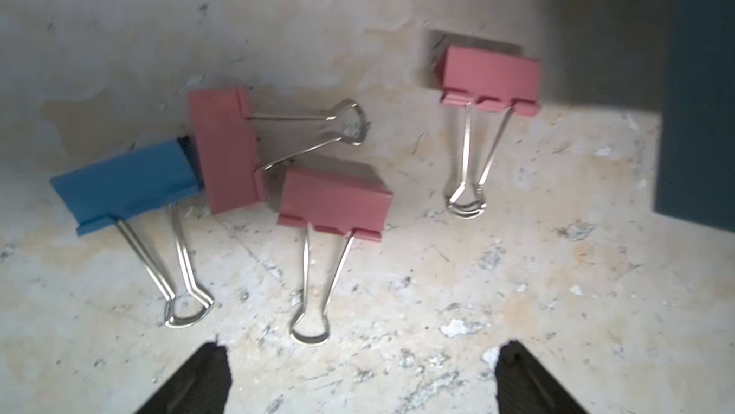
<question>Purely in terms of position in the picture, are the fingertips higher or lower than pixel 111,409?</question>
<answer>Higher.</answer>
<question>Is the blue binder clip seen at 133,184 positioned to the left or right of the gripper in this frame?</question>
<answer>Left.</answer>
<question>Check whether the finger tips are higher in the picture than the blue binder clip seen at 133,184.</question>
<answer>No.</answer>
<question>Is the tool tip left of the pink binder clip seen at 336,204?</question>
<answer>No.</answer>
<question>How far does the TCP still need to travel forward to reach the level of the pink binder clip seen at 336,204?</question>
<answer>8.0 centimetres.</answer>
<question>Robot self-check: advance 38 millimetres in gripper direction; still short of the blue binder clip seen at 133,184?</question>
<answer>Yes.</answer>
